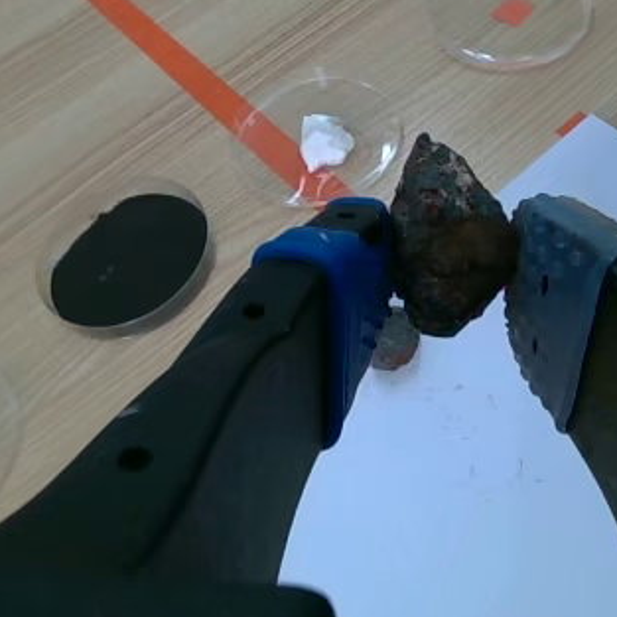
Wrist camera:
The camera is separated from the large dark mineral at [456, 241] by 13.0 cm.
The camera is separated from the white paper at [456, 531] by 29.1 cm.
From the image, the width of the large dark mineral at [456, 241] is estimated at 2.2 cm.
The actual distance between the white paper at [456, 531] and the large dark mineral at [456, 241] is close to 19.7 cm.
